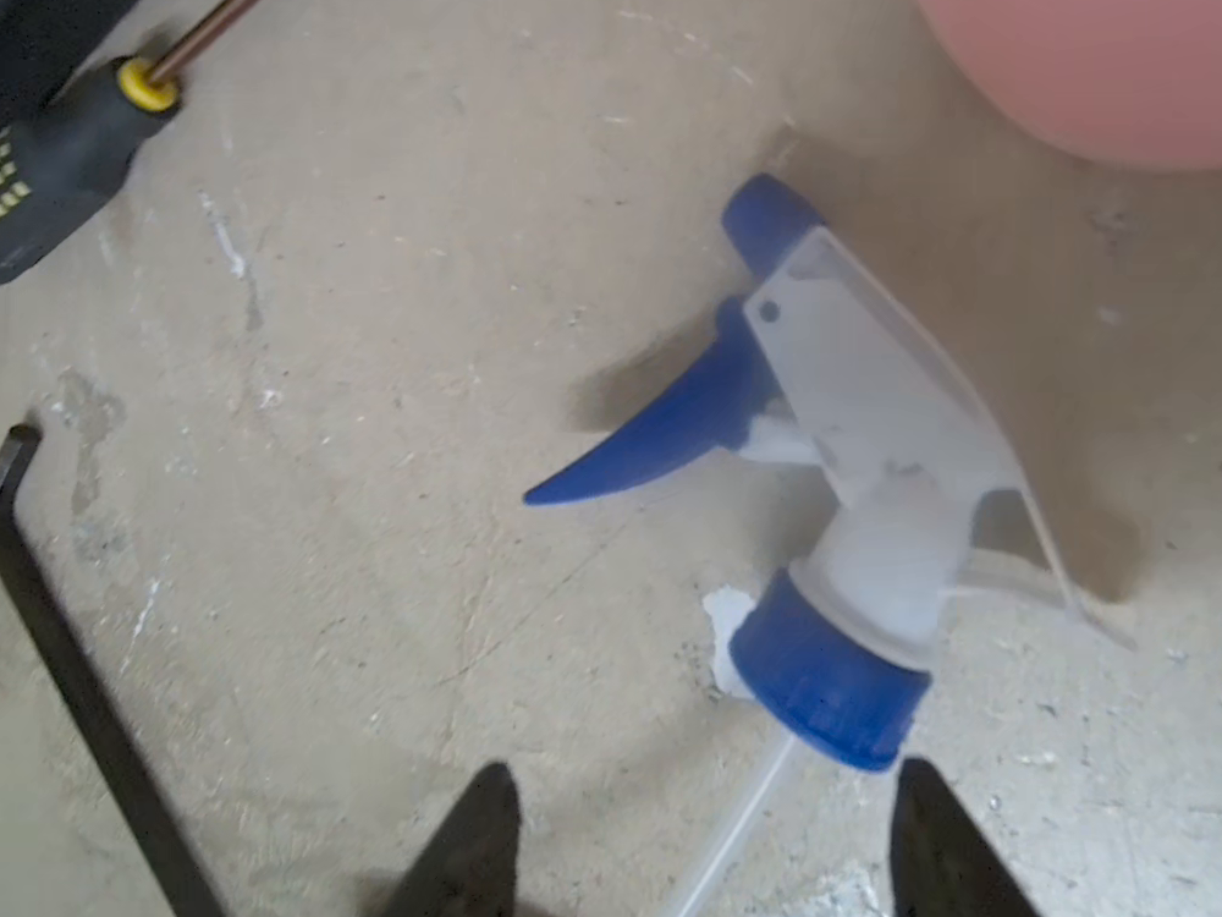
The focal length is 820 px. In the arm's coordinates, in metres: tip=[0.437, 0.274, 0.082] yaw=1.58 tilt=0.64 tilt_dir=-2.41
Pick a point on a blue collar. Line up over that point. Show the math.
Blue collar: at (826, 690)
Where the gripper would land: (799, 702)
Error right in the image: about 0.004 m
Error up in the image: about 0.002 m
Image right, in the arm's axes = (cos(yaw), sin(yaw)) = (cos(1.58), sin(1.58)) = (-0.009, 1.000)
Image up, in the arm's axes = (-sin(yaw), cos(yaw)) = (-1.000, -0.009)
Move = error right * image right + error up * image up = 0.004 * (-0.009, 1.000) + 0.002 * (-1.000, -0.009) = (-0.002, 0.004) m
Target = tip + move = (0.437, 0.274) + (-0.002, 0.004) = (0.435, 0.278) m
Distance to move = sqrt((-0.002)^2 + 0.004^2) = 0.004 m
Already lined up (within 0.02 m)? 0.004 < 0.02, so yes
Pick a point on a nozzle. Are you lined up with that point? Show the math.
Nozzle: at (851, 435)
Where the gripper would land: (799, 702)
Error right in the image: about 0.004 m
Error up in the image: about 0.037 m
Image right, in the arm's axes = (cos(yaw), sin(yaw)) = (cos(1.58), sin(1.58)) = (-0.009, 1.000)
Image up, in the arm's axes = (-sin(yaw), cos(yaw)) = (-1.000, -0.009)
Move = error right * image right + error up * image up = 0.004 * (-0.009, 1.000) + 0.037 * (-1.000, -0.009) = (-0.037, 0.004) m
Target = tip + move = (0.437, 0.274) + (-0.037, 0.004) = (0.400, 0.278) m
Distance to move = sqrt((-0.037)^2 + 0.004^2) = 0.037 m
Lined up (within 0.02 m)? 0.037 >= 0.02, so no
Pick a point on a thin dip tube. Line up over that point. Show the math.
Thin dip tube: at (709, 869)
Where the gripper would land: (799, 702)
Error right in the image: about -0.028 m
Error up in the image: about -0.047 m
Image right, in the arm's axes = (cos(yaw), sin(yaw)) = (cos(1.58), sin(1.58)) = (-0.009, 1.000)
Image up, in the arm's axes = (-sin(yaw), cos(yaw)) = (-1.000, -0.009)
Move = error right * image right + error up * image up = -0.028 * (-0.009, 1.000) + (-0.047) * (-1.000, -0.009) = (0.047, -0.028) m
Target = tip + move = (0.437, 0.274) + (0.047, -0.028) = (0.484, 0.246) m
Distance to move = sqrt(0.047^2 + (-0.028)^2) = 0.055 m
Already lined up (within 0.02 m)? 0.055 >= 0.02, so no
